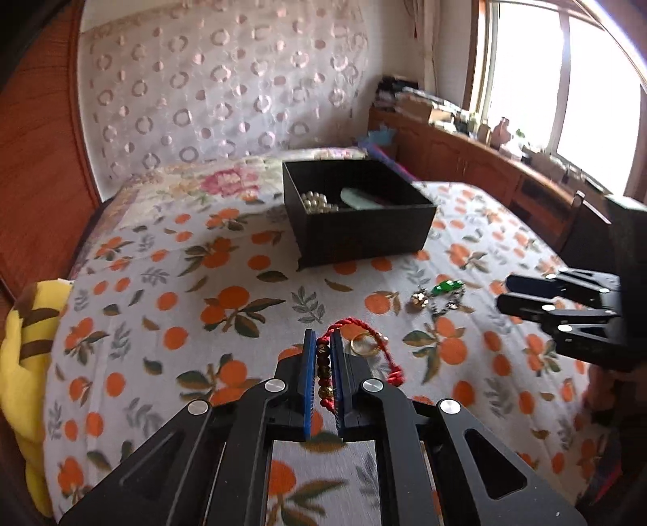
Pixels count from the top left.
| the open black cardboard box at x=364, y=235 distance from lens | 22 cm. |
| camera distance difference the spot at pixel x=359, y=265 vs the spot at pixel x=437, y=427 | 17 cm. |
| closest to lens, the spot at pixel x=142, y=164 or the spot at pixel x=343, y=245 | The spot at pixel x=343, y=245. |
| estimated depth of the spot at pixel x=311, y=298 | 20 cm. |
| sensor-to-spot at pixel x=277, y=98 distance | 161 cm. |
